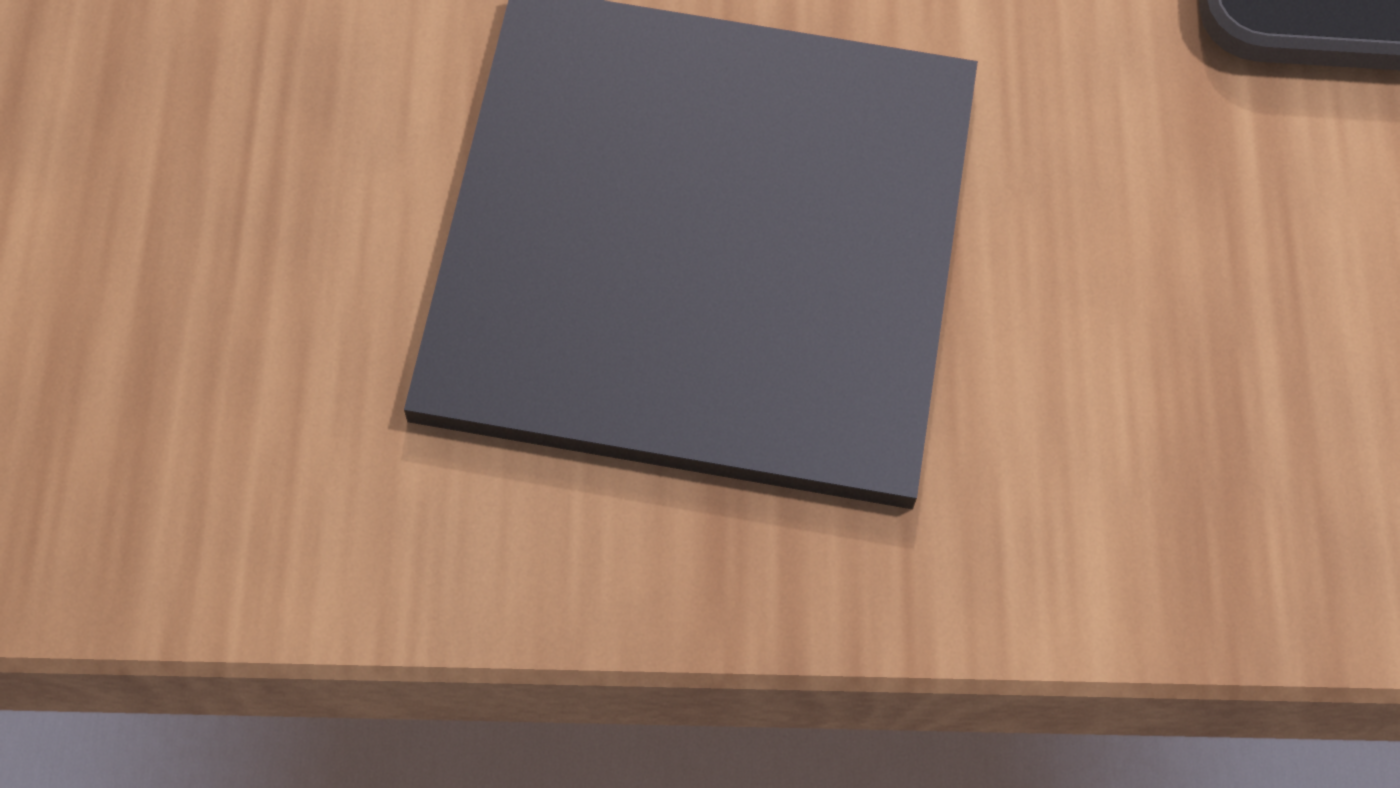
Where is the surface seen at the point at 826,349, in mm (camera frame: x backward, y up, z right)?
(-351, 8, 22)

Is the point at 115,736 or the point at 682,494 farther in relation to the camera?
the point at 115,736

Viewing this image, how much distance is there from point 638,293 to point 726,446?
3.3 cm

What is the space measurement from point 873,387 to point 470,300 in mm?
72

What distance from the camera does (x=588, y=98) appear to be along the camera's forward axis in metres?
0.370

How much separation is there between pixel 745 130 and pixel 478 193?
5.0 cm

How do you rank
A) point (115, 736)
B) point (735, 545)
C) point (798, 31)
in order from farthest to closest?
point (115, 736) → point (798, 31) → point (735, 545)

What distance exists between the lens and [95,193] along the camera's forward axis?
0.365 metres

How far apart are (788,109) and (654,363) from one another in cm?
5.7

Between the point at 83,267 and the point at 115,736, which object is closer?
the point at 83,267

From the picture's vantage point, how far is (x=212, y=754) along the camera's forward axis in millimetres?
1193

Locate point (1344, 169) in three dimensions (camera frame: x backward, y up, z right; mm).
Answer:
(-375, 42, 119)

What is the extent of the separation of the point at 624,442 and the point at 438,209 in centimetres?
5.9

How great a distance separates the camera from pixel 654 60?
0.374 meters

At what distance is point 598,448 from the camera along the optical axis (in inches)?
13.57

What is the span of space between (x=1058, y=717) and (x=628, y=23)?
0.148 m

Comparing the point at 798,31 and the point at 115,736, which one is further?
the point at 115,736

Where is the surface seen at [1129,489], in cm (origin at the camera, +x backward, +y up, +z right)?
(-34.8, -1.6, 7.4)

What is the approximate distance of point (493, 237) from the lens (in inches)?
14.09

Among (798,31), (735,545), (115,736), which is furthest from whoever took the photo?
(115,736)

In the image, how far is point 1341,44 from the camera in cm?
37.6

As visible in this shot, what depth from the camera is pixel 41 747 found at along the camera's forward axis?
3.910ft

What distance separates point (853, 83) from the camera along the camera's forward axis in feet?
1.223
